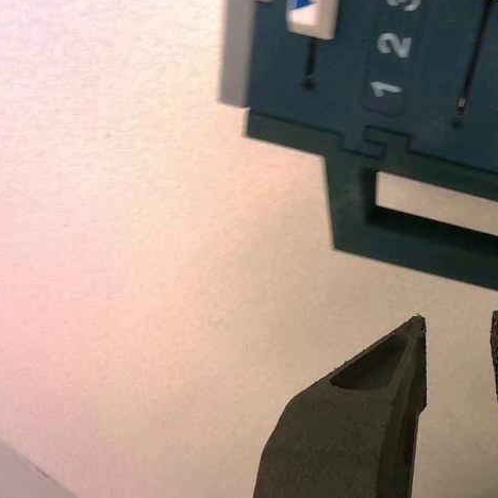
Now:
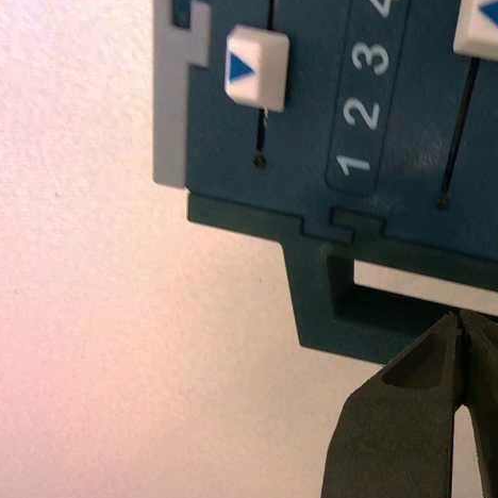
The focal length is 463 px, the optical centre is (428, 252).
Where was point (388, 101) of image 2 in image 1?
[418, 34]
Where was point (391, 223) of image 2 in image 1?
[415, 140]
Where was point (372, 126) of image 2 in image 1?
[403, 55]
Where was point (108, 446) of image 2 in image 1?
[141, 372]
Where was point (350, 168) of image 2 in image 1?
[383, 92]
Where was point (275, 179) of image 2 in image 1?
[320, 100]
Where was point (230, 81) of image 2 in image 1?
[291, 13]
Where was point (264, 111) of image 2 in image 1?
[317, 40]
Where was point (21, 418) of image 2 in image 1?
[65, 344]
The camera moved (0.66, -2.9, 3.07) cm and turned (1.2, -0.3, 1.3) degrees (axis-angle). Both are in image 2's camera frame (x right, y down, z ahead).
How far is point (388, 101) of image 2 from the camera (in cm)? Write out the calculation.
In image 1: (418, 34)
Lens distortion: small
Corrected for the turn = (418, 34) rotated by (-1.2, 0.3, -1.3) degrees = (416, 46)
Parallax in y = 46 - 101 = -55 px
Pixels from centre = 46 - 252 = -206 px
Depth = (focal length × move down - pixels from centre × move ahead) / parallax = (463 × (-2.9) - (-206) × 3.07) / (-55) = (-1342.7 - (-632.42)) / (-55) = -710.28 / (-55) = 12.9 cm
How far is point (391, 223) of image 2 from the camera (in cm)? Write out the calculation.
In image 1: (415, 140)
Lens distortion: small
Corrected for the turn = (415, 140) rotated by (-1.2, 0.3, -1.3) degrees = (415, 151)
Parallax in y = 151 - 223 = -72 px
Pixels from centre = 151 - 252 = -101 px
Depth = (focal length × move down - pixels from centre × move ahead) / parallax = (463 × (-2.9) - (-101) × 3.07) / (-72) = (-1342.7 - (-310.07)) / (-72) = -1032.63 / (-72) = 14.3 cm
